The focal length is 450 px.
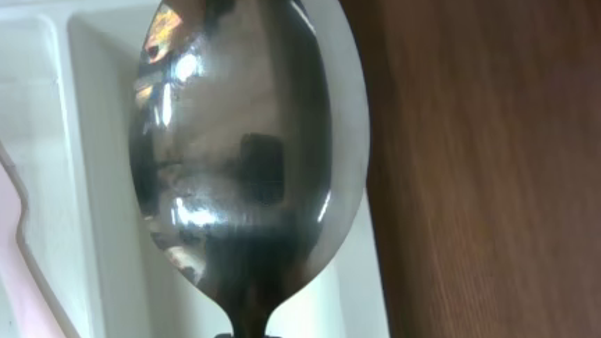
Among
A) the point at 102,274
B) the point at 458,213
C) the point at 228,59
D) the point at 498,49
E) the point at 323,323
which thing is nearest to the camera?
the point at 228,59

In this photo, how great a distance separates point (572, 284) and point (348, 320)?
0.160 metres

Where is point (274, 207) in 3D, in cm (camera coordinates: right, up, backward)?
(-0.5, -0.7, -8.5)

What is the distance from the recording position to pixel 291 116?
85 mm

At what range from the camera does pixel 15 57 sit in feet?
0.691

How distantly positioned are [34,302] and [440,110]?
0.245 meters

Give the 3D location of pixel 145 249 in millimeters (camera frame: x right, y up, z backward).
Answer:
(-79, -41, -221)

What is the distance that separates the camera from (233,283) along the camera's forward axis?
85 mm

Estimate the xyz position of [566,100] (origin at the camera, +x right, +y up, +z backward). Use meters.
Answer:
(0.160, 0.041, -0.296)

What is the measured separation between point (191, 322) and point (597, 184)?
0.827ft

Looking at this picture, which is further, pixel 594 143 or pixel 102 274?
pixel 594 143

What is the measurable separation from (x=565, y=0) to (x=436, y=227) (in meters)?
0.169

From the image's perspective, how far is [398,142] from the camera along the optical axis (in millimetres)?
267

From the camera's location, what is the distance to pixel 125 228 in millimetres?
210

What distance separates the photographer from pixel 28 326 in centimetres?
20.6

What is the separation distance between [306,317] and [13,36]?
0.651 feet

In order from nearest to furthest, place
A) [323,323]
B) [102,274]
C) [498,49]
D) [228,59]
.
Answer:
[228,59] → [102,274] → [323,323] → [498,49]

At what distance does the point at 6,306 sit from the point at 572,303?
0.310 meters

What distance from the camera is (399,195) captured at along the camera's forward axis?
0.262 metres

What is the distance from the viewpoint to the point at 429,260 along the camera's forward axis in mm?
260

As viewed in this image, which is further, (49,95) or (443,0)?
(443,0)

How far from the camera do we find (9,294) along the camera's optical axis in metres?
0.204

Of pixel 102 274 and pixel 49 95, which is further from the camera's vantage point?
pixel 49 95
